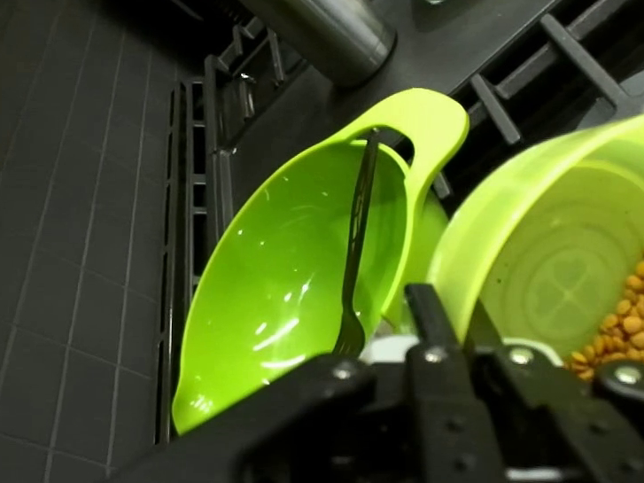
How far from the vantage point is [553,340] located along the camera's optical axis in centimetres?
21.4

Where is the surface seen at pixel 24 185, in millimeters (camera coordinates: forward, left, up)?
(619, 281, 52)

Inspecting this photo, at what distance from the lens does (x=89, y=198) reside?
2.214 ft

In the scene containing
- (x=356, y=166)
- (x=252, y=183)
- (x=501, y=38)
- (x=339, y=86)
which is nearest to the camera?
(x=356, y=166)

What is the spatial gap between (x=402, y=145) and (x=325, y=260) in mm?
99

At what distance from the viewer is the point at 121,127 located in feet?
2.60

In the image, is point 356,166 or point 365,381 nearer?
point 365,381

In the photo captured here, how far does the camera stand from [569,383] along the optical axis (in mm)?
118

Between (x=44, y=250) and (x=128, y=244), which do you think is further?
(x=128, y=244)

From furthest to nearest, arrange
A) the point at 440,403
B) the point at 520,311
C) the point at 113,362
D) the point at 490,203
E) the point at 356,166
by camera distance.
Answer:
the point at 113,362 → the point at 356,166 → the point at 520,311 → the point at 490,203 → the point at 440,403

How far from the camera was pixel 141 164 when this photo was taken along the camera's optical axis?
77.6cm

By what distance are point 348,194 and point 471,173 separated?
0.15 metres

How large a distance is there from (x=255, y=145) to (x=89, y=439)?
1.148ft

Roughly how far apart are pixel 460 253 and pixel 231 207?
21.22 inches

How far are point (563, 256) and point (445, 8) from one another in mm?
405

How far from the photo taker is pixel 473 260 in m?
0.16

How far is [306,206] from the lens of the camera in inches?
16.73

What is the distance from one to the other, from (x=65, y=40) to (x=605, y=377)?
32.91 inches

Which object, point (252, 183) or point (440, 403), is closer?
point (440, 403)

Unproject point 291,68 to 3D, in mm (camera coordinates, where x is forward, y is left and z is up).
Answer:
(732, 33, 192)

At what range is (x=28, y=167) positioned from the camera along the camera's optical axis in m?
0.64

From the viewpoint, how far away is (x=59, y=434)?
0.49 meters

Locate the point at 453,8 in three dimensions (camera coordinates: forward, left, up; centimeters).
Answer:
(54.9, -11.0, 19.4)
